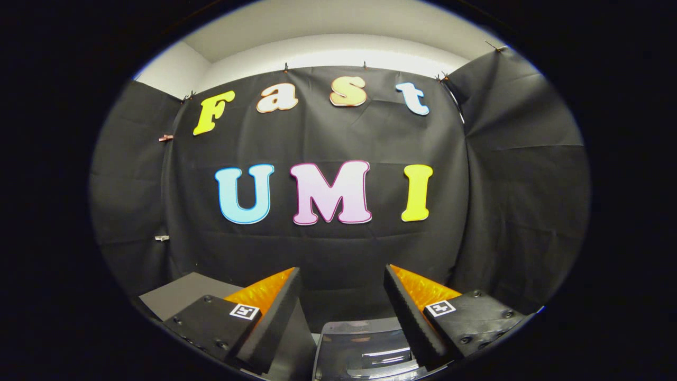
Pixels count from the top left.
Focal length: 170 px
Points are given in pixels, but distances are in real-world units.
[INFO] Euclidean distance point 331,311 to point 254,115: 125 cm
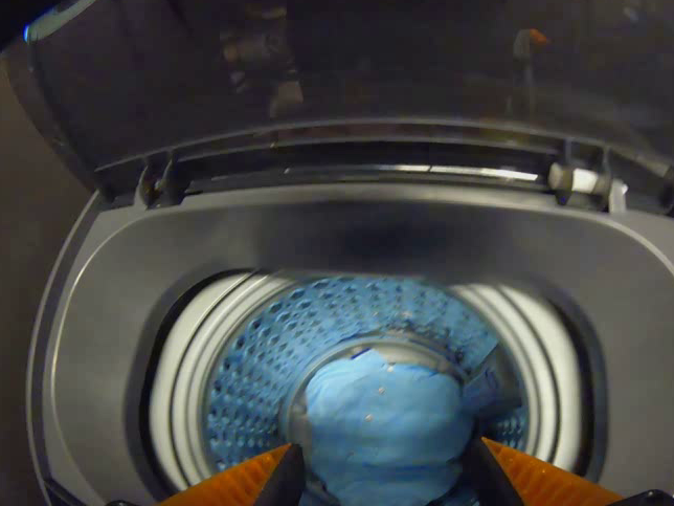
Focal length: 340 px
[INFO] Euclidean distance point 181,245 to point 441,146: 16 cm
